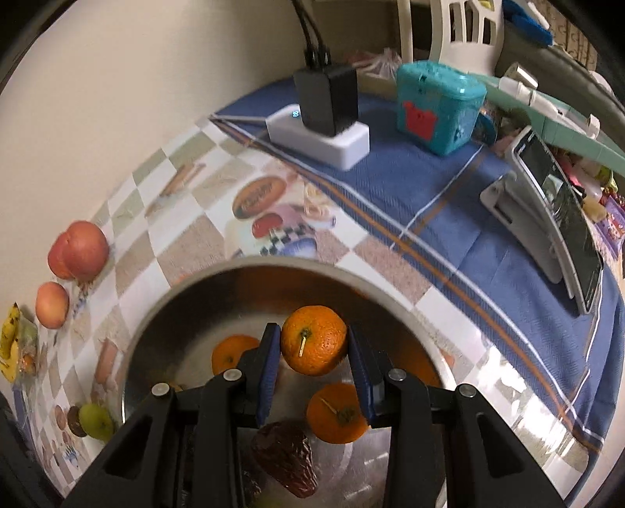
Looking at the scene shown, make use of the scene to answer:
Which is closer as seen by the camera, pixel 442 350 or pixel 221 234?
pixel 442 350

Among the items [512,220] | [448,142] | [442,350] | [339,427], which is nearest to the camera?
[339,427]

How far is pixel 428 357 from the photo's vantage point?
0.108m

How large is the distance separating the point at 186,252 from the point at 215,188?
75 mm

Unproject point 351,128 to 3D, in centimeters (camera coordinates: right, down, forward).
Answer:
(3.9, -13.6, 20.3)

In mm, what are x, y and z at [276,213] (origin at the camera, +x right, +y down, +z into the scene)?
(-29, -45, 194)

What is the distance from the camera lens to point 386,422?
0.208 ft

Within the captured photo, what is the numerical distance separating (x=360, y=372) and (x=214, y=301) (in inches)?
4.67

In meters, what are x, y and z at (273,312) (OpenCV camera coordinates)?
(-0.026, 0.030, 0.163)

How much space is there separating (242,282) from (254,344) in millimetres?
43

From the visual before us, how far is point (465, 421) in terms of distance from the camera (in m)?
0.049

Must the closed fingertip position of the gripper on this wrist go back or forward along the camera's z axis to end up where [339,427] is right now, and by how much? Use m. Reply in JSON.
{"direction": "back", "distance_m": 0.027}

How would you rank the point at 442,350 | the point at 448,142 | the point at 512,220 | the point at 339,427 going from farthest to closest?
the point at 448,142, the point at 512,220, the point at 442,350, the point at 339,427

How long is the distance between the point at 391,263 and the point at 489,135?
0.233m

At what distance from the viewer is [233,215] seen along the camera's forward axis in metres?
0.201

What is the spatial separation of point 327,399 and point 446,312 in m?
0.096

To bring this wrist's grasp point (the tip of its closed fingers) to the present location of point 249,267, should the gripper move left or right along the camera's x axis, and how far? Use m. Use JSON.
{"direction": "left", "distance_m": 0.041}

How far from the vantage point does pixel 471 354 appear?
12.7cm

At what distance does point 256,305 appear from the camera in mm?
164

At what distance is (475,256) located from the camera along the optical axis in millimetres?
154

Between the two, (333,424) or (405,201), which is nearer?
(333,424)

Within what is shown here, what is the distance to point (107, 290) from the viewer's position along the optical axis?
0.675 feet

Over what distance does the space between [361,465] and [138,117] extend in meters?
0.510

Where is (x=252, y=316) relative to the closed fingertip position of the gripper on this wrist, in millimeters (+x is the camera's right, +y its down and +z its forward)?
(-43, -3, 36)

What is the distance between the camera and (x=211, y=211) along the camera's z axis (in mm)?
208

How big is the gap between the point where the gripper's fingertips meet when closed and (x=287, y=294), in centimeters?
3.8

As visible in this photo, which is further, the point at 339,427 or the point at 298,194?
the point at 298,194
